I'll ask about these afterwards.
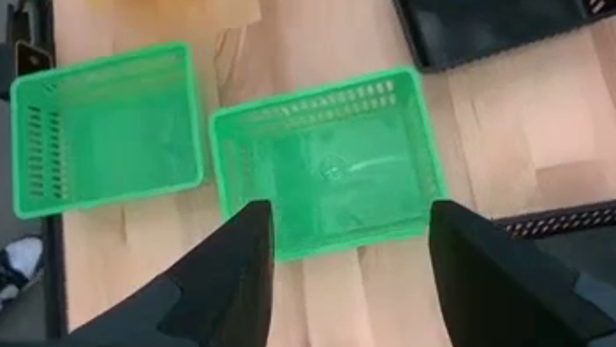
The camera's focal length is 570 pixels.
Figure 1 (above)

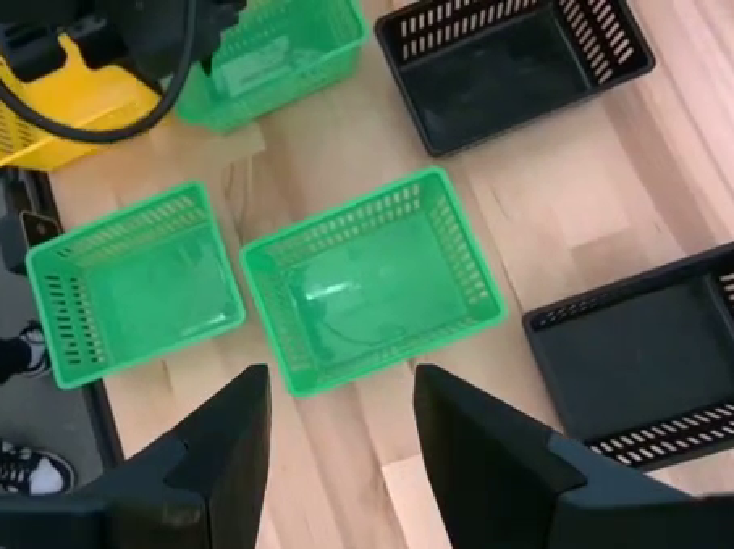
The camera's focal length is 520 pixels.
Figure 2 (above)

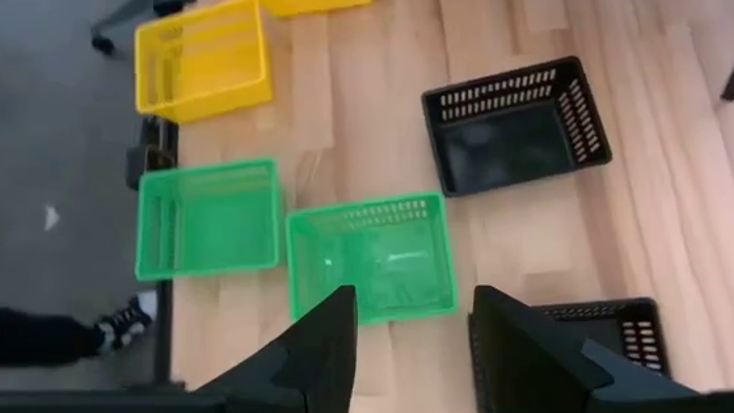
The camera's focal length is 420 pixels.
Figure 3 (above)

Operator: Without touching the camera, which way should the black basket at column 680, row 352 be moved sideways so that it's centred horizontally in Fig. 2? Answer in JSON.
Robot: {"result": "left"}
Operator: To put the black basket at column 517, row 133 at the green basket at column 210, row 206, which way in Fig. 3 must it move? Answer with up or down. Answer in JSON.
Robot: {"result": "down"}
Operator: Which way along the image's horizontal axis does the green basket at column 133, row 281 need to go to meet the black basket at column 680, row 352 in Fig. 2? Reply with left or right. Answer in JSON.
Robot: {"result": "right"}
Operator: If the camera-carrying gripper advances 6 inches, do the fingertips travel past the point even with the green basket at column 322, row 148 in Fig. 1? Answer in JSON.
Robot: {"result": false}
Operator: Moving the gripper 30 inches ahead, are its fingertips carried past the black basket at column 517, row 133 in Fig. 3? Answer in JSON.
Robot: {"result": true}
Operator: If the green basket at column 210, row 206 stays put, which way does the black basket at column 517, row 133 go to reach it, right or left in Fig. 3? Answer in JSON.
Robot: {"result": "left"}
